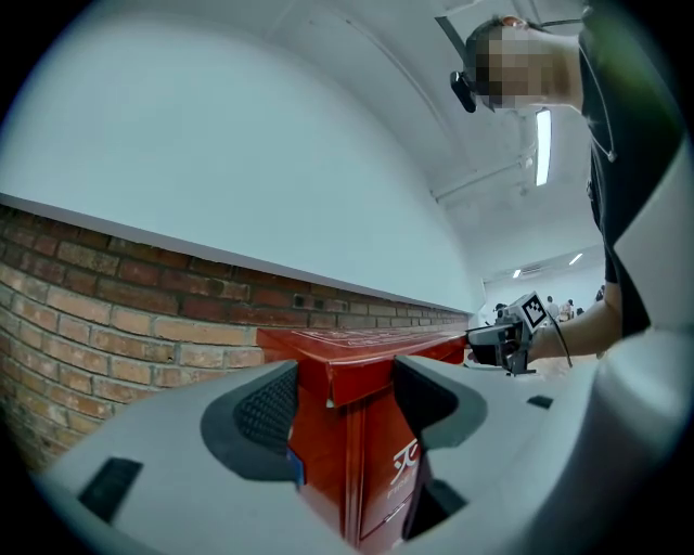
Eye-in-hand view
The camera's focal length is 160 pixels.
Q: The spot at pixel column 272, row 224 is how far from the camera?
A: approximately 0.369 m
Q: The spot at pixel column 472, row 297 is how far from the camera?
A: approximately 2.625 m
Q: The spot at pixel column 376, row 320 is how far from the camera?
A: approximately 0.758 m
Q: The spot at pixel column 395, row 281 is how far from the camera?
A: approximately 0.703 m
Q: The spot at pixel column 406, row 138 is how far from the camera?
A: approximately 1.382 m
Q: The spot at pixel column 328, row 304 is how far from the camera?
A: approximately 0.584 m
